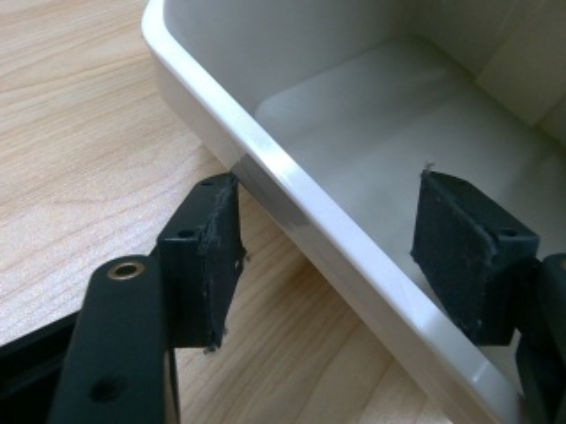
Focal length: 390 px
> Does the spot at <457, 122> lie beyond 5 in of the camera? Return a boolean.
true
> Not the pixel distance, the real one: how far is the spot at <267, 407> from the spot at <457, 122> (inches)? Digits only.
5.7
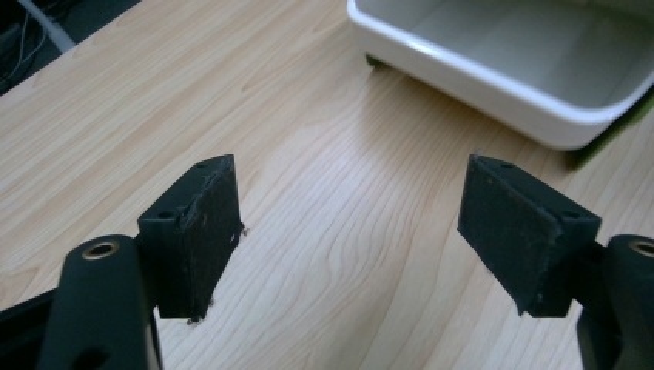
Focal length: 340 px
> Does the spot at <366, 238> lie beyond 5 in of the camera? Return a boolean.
true
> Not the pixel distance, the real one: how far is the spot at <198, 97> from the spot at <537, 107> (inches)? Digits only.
8.7
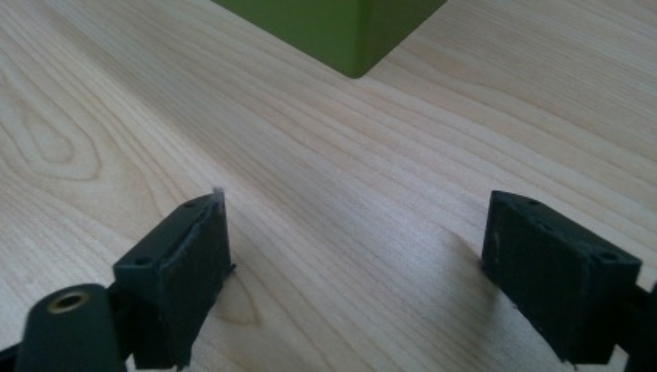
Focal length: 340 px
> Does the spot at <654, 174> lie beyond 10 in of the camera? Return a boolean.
false
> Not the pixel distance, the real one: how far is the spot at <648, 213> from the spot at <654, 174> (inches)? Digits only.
0.9
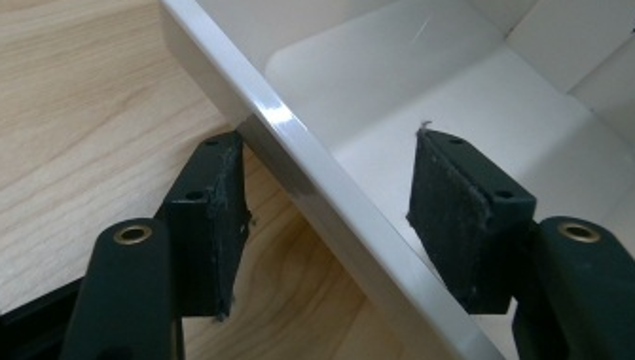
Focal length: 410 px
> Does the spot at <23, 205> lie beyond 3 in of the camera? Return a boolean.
true
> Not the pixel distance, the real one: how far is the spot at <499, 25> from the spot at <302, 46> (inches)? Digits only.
4.0
